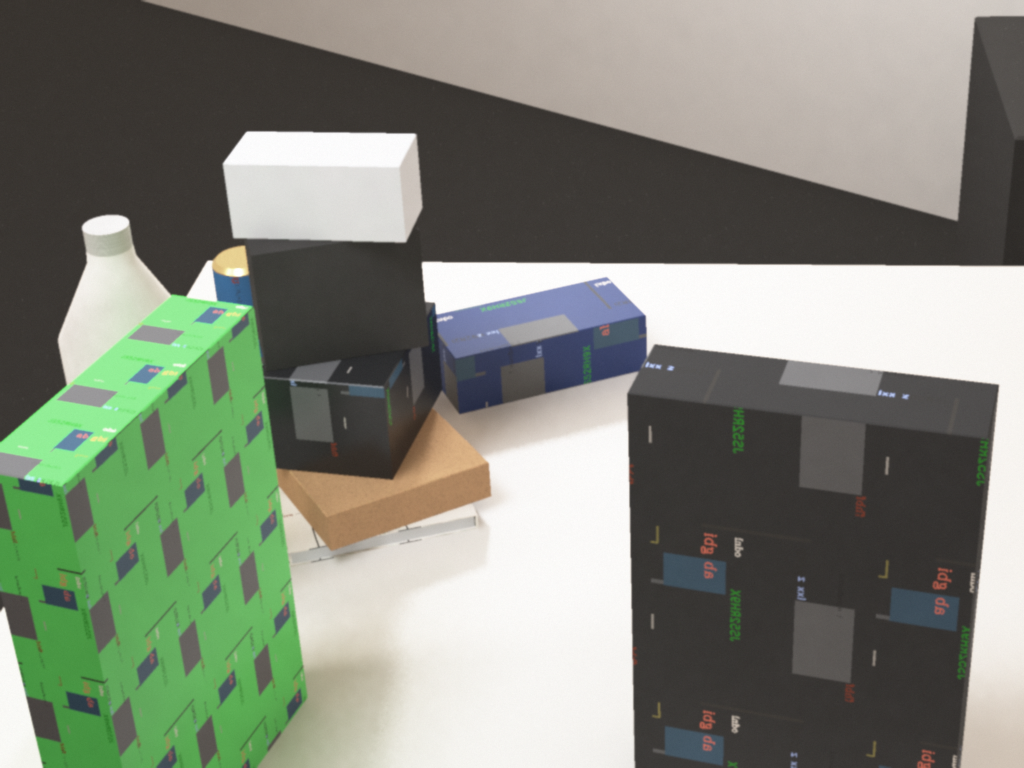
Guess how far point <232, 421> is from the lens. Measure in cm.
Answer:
105.8 centimeters
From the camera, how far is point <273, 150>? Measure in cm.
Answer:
131.0 centimeters
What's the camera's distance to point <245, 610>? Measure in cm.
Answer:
110.9 centimeters
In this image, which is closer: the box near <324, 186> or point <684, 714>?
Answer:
point <684, 714>
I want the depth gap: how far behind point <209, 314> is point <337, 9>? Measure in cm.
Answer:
358.6 centimeters
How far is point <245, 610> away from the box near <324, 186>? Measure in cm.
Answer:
33.9 centimeters
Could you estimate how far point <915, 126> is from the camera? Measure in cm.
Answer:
361.4 centimeters
